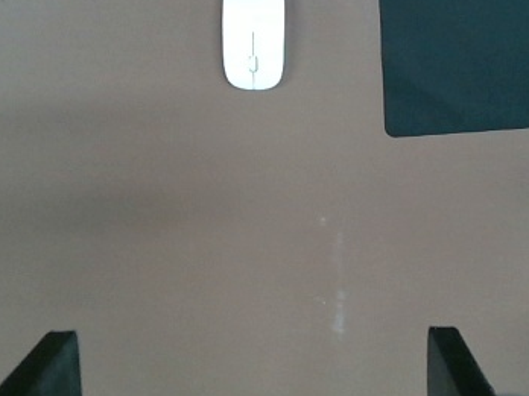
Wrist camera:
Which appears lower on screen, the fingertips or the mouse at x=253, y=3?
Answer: the fingertips
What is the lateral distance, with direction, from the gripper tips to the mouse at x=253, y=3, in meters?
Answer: left: 0.029 m
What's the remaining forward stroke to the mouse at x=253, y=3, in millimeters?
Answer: 405 mm
